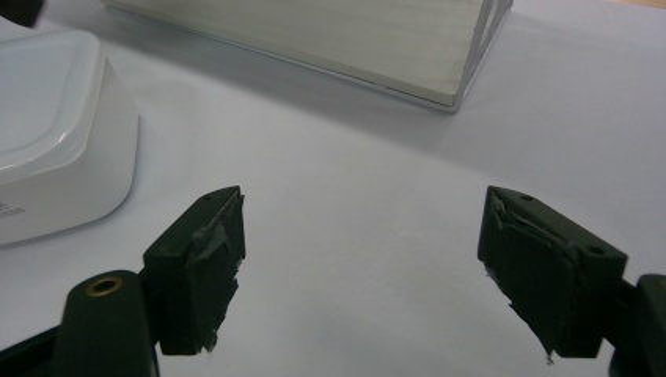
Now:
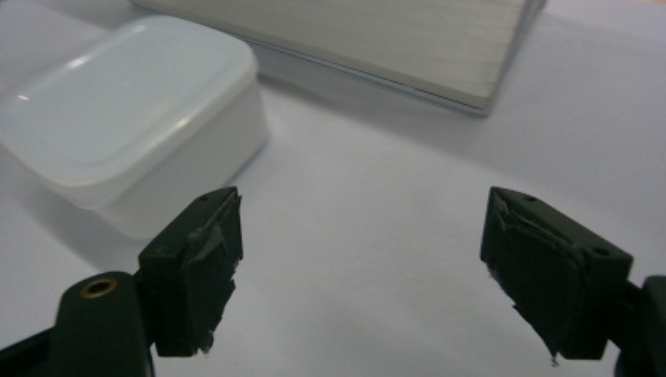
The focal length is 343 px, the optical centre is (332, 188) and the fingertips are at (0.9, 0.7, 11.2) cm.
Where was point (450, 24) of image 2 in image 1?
[419, 23]
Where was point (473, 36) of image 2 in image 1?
[441, 35]
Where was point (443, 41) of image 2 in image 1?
[413, 40]
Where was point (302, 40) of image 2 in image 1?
[275, 40]
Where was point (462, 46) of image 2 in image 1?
[431, 45]
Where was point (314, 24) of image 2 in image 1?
[288, 24]
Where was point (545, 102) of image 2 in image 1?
[511, 99]
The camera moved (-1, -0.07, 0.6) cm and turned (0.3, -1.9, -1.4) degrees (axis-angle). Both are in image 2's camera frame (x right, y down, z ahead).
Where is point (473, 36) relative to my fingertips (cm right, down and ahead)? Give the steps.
Match in image 1: (441, 35)
Lens distortion: small
With the camera's turn undone = (441, 35) rotated by (-0.3, 1.9, 1.4) degrees = (457, 38)
Disparity in x = 457 - 473 = -16 px
Pixels from centre = 457 - 332 = 125 px
Depth = (focal length * move right - pixels from centre * move ahead) / disparity = (343 * (-1) - 125 * 0.6) / (-16) = (-343 - 75) / (-16) = -418 / (-16) = 26.1 cm
Right of the camera = (x - centre x) * depth / focal length = (473 - 332) * 26.1 / 343 = 10.7 cm
Down from the camera = (y - centre y) * depth / focal length = (36 - 188) * 26.1 / 343 = -11.6 cm
Offset = (right, down, depth) - fingertips = (10.7, -11.6, 26.1) - (0.9, 0.7, 11.2) = (9.8, -12.3, 14.9) cm
Between the fingers? no
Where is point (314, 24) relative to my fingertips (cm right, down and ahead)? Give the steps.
Match in image 1: (288, 24)
Lens distortion: small, but the parallax is too slight for a reliable depth
Estimated depth ~ 29.8 cm
Right of the camera = (x - centre x) * depth / focal length = (314 - 332) * 29.8 / 343 = -1.6 cm
Down from the camera = (y - centre y) * depth / focal length = (24 - 188) * 29.8 / 343 = -14.2 cm
Offset = (right, down, depth) - fingertips = (-1.6, -14.2, 29.8) - (0.9, 0.7, 11.2) = (-2.5, -14.9, 18.6) cm
Between the fingers? no
